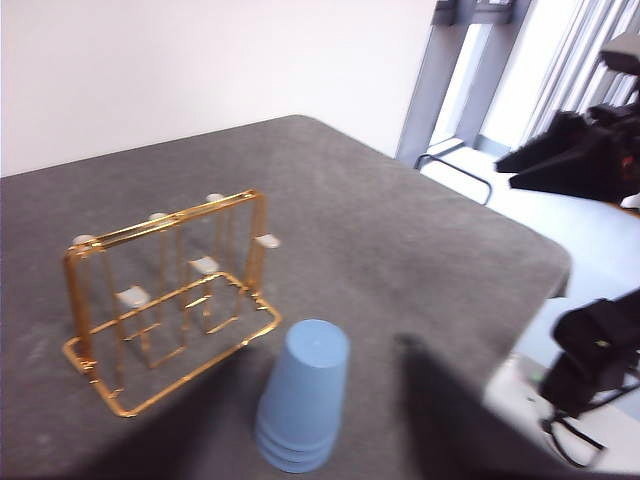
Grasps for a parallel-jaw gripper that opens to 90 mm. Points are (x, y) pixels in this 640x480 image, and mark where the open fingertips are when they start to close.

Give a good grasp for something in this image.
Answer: [[135, 243], [153, 261]]

